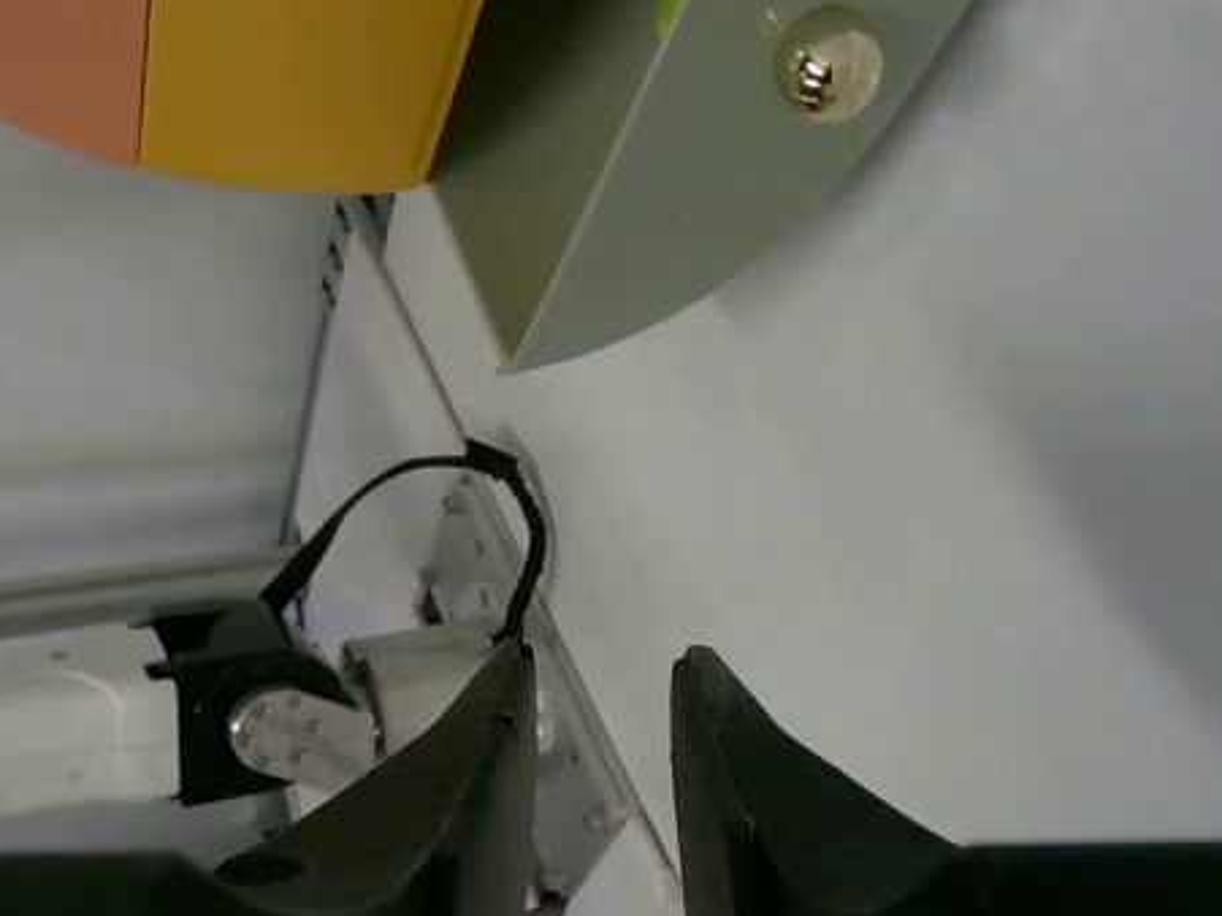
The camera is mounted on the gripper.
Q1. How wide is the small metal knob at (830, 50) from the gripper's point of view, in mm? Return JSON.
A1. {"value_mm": 22}

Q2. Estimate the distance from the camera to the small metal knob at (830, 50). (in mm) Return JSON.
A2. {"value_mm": 220}

